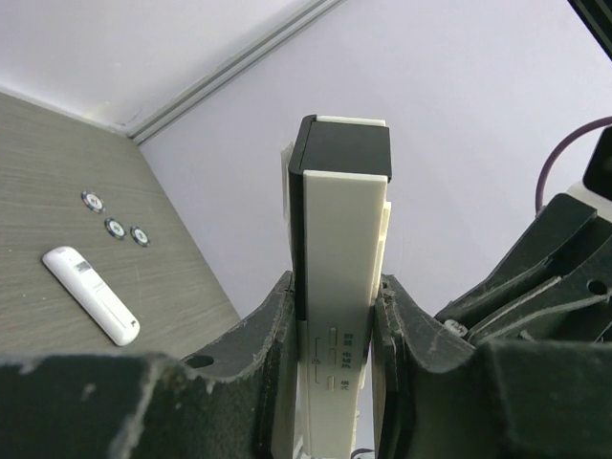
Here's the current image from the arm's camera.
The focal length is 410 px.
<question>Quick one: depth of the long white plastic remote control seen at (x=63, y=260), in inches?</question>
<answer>19.2 inches</answer>
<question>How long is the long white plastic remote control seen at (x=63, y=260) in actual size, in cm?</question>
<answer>14.3 centimeters</answer>
